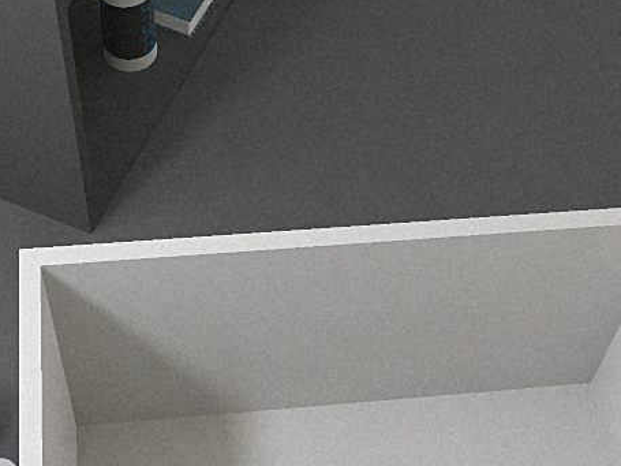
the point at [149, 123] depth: 109 cm.
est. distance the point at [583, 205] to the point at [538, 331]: 20 cm.
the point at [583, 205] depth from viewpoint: 108 cm.
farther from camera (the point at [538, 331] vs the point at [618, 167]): The point at [618, 167].
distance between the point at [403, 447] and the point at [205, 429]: 14 cm.
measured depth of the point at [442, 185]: 108 cm.
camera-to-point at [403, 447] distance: 95 cm.
